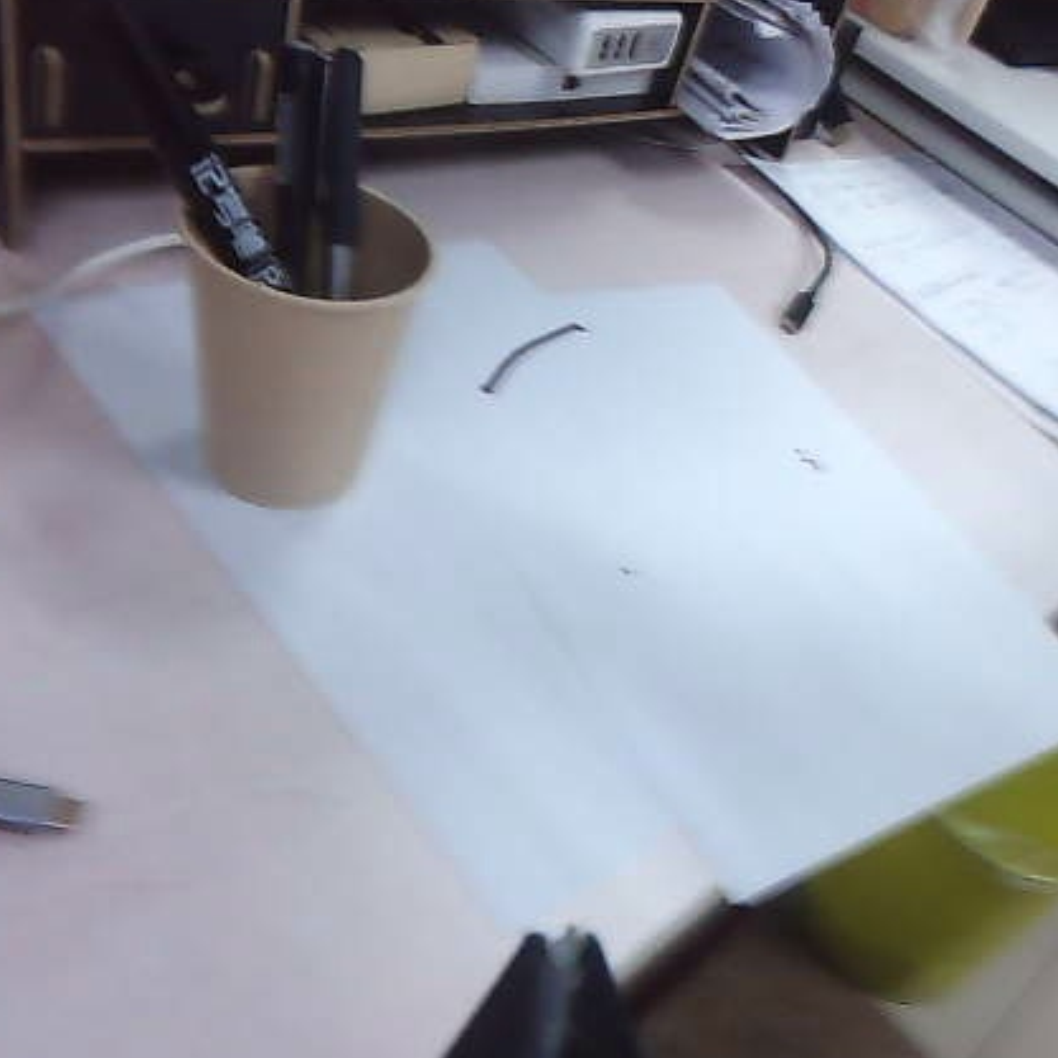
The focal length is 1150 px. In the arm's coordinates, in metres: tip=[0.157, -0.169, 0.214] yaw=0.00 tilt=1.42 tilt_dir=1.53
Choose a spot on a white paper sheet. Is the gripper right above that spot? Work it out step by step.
White paper sheet: at (686, 559)
Going straight down, the gripper lands: below the picture
Error right in the picture ~ 0.067 m
Error up in the picture ~ 0.288 m
Picture right, in the arm's axes = (cos(yaw), sin(yaw)) = (cos(0.00), sin(0.00)) = (1.000, 0.000)
Picture up, in the arm's axes = (-sin(yaw), cos(yaw)) = (0.000, 1.000)
Move = error right * picture right + error up * picture up = 0.067 * (1.000, 0.000) + 0.288 * (0.000, 1.000) = (0.067, 0.288) m
Target = tip + move = (0.157, -0.169) + (0.067, 0.288) = (0.224, 0.119) m
Distance to move = sqrt(0.067**2 + 0.288**2) = 0.296 m
Lined up (within 0.02 m)? 0.296 >= 0.02, so no
